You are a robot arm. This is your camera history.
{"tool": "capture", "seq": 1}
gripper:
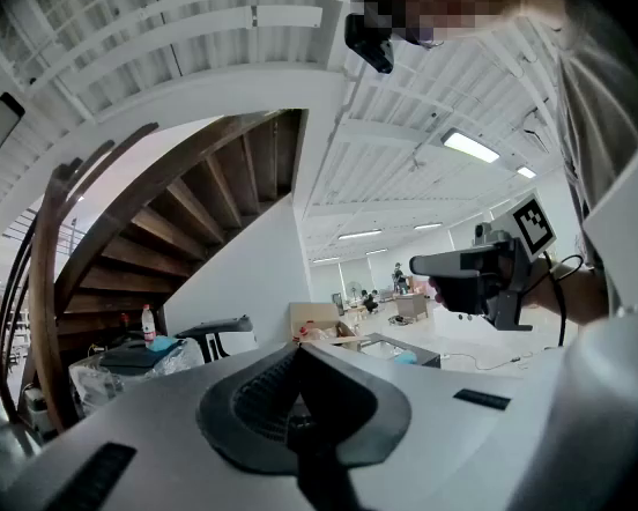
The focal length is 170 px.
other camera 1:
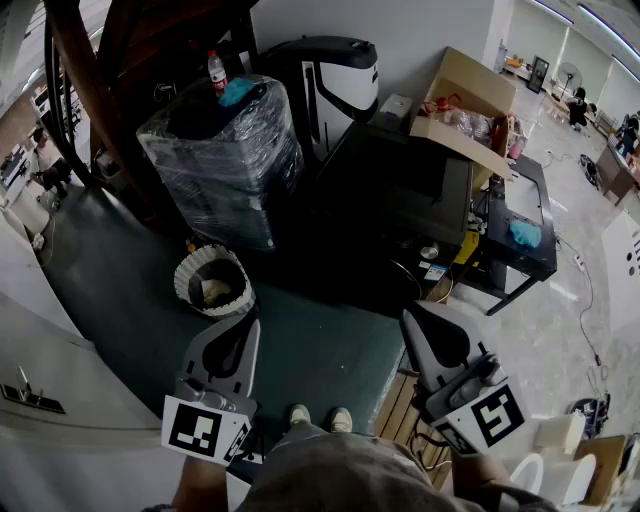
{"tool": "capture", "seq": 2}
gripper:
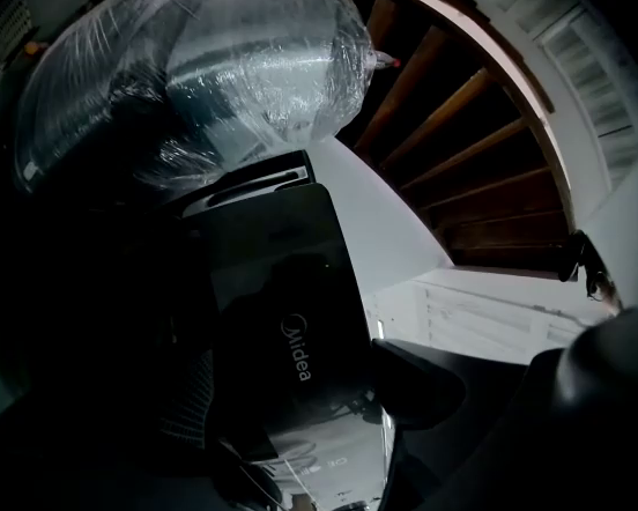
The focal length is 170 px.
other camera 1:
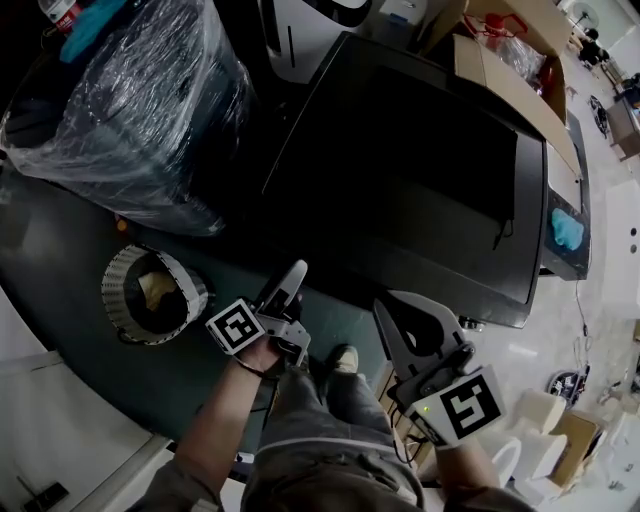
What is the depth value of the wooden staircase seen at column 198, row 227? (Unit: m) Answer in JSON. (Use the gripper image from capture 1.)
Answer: {"result_m": 1.26}
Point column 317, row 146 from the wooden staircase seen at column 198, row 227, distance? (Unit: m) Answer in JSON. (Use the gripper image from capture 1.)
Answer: {"result_m": 1.22}
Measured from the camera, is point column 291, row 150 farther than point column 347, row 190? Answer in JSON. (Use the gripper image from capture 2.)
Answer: {"result": false}
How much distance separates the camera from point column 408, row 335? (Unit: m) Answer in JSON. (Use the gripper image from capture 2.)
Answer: {"result_m": 2.82}
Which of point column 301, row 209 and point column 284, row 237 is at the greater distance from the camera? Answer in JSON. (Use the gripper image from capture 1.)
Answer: {"result": "point column 301, row 209"}
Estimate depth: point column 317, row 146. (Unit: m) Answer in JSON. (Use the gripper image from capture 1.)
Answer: {"result_m": 1.33}
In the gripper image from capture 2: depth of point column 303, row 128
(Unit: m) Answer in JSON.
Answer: {"result_m": 0.40}
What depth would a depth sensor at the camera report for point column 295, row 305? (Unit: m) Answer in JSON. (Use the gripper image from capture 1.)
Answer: {"result_m": 1.97}
